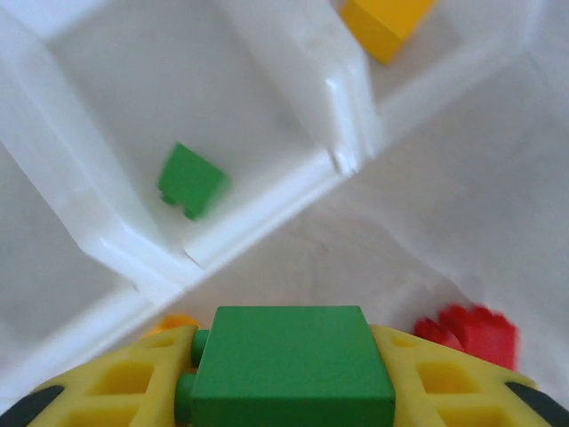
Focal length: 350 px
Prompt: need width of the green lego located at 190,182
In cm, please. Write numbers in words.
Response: three centimetres

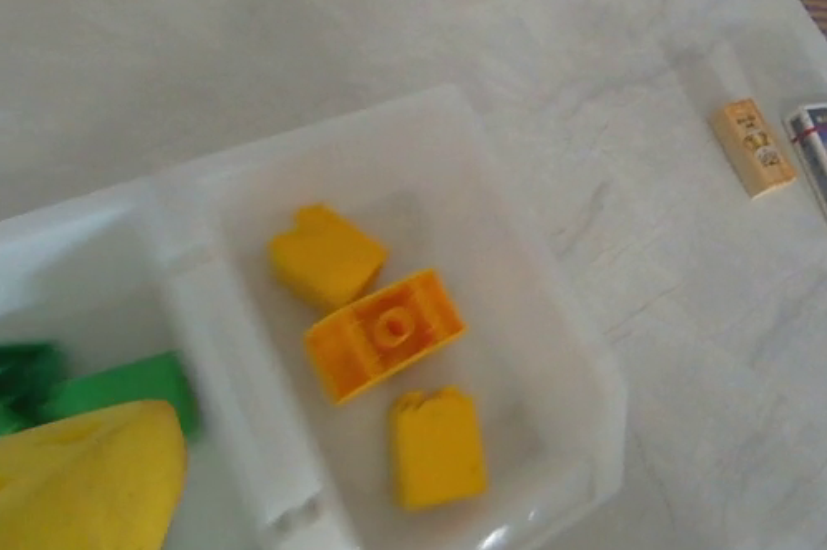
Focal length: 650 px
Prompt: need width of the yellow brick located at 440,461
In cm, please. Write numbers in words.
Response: three centimetres

